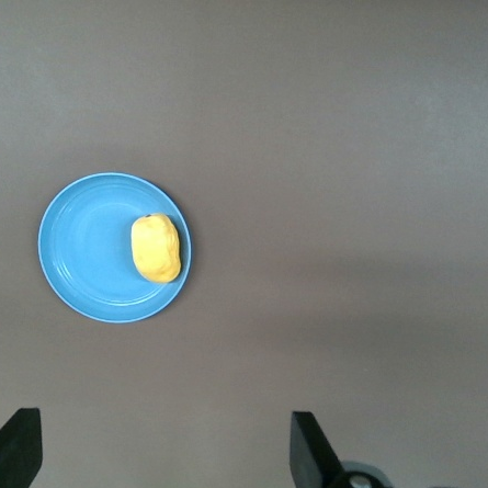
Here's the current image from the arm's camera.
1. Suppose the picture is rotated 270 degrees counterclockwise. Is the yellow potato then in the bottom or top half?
top
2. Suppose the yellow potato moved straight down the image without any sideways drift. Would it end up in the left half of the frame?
yes
